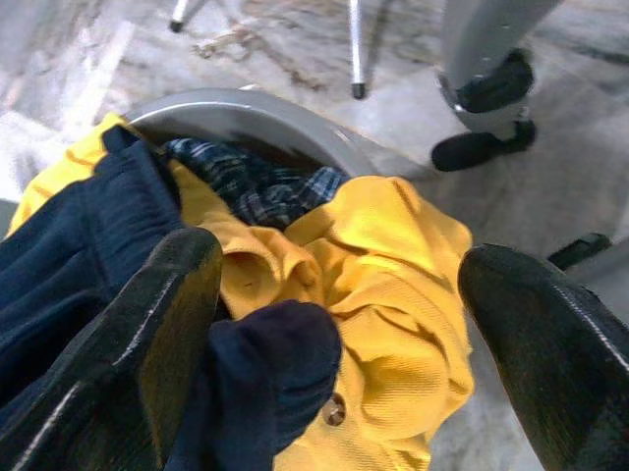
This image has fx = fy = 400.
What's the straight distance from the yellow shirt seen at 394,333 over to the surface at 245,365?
Approximately 9.5 centimetres.
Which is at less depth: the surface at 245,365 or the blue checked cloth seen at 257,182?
The surface at 245,365.
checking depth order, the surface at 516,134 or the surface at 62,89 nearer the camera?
The surface at 516,134.
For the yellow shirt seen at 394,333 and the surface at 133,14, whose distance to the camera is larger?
The surface at 133,14.
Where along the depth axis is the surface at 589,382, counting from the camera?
Approximately 6.1 centimetres.
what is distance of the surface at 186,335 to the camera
Approximately 7.7 centimetres.
